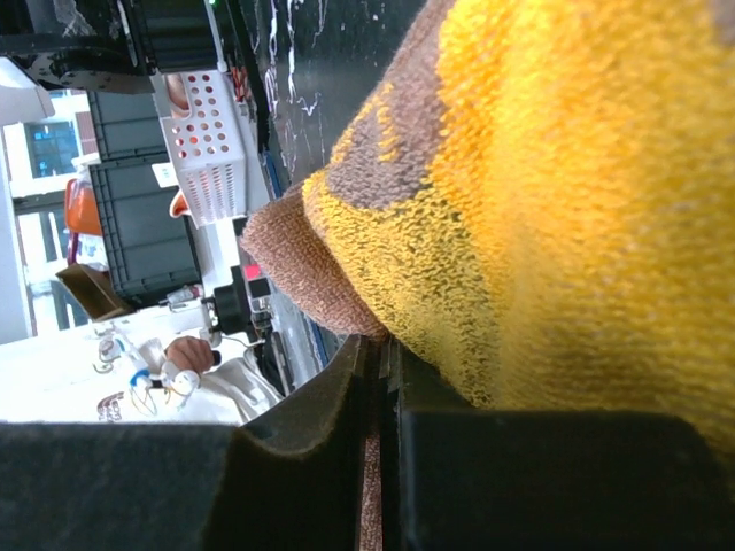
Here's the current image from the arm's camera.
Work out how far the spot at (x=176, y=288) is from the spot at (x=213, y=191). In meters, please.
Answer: 1.702
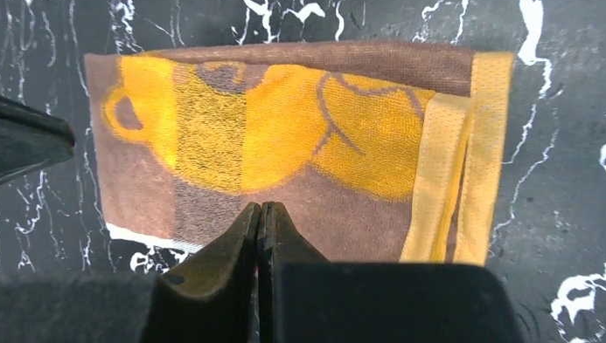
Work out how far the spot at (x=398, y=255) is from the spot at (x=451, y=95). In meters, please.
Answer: 0.085
